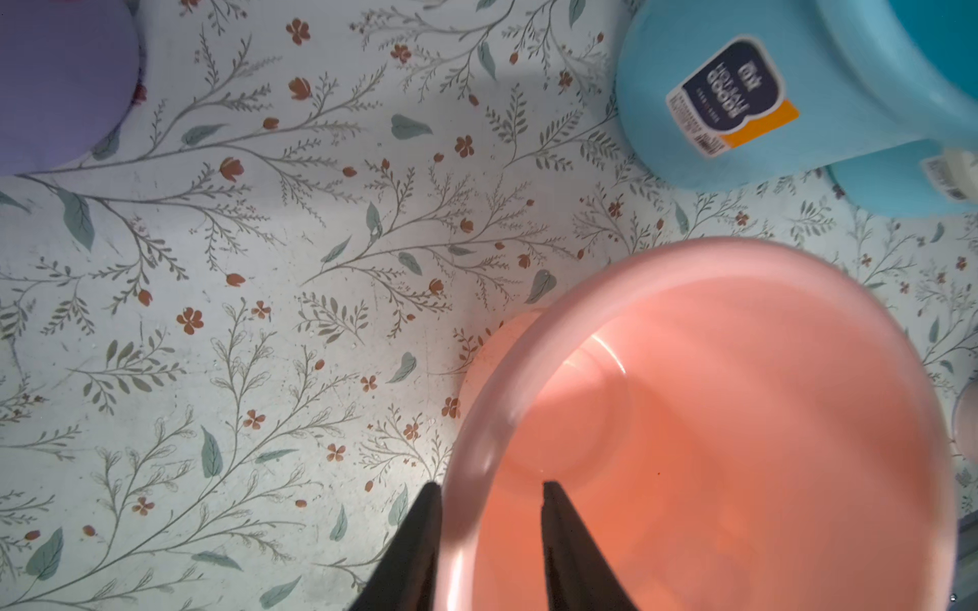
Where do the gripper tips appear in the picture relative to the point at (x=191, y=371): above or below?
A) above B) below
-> B
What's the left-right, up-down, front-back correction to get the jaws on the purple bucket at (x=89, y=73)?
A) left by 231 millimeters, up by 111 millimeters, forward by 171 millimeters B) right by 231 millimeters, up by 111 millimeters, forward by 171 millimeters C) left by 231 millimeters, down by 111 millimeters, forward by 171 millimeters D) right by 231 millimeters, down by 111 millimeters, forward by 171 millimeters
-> A
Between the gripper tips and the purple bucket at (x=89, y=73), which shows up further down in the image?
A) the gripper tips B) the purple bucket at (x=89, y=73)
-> A
